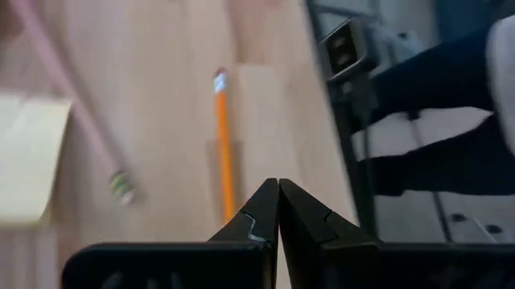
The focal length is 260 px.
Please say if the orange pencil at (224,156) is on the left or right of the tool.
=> left
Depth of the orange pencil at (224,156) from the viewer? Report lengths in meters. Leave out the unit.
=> 0.202
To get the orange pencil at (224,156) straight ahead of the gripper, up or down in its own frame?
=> down
